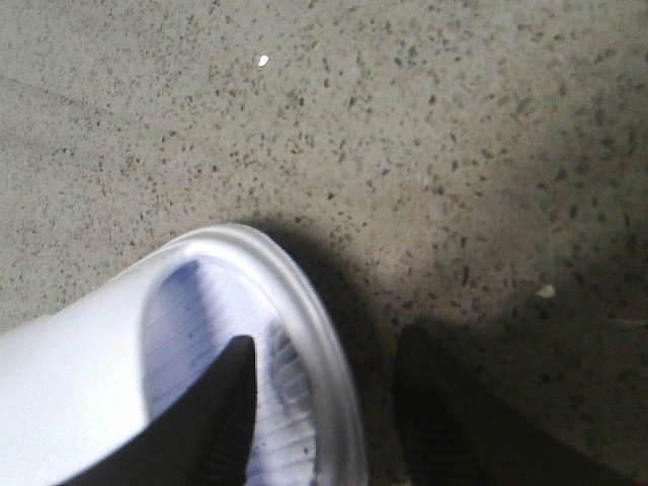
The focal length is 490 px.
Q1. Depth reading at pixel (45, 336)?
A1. 15.4 cm

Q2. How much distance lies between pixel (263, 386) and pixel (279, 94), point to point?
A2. 9.4 cm

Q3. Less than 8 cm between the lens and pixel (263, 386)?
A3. nope

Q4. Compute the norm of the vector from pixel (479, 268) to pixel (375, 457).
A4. 5.7 cm

